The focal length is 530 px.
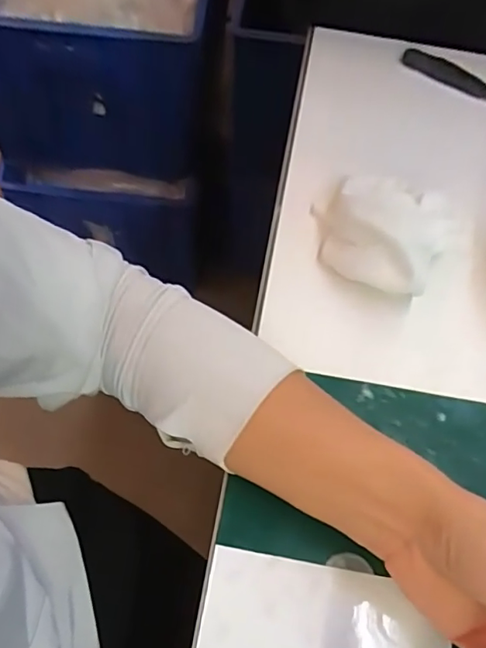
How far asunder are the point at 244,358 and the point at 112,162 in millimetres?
901

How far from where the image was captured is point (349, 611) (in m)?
0.268

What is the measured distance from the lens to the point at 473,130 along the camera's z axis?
1.618 ft

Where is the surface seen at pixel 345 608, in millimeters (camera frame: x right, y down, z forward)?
(58, 161, 269)

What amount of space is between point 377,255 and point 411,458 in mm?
146

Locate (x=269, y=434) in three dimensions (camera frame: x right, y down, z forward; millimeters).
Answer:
(14, 63, 278)

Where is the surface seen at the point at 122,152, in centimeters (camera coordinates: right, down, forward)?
(-22.5, -27.7, 109.7)

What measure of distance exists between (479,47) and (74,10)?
0.783 meters

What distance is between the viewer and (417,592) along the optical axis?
0.812 ft

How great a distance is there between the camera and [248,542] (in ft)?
0.925

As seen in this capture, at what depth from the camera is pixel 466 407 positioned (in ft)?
1.116

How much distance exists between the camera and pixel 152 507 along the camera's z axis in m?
0.483

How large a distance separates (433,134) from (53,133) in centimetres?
77.0

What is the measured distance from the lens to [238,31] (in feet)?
3.078

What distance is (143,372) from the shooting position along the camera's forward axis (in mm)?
303

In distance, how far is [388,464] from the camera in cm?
25.7
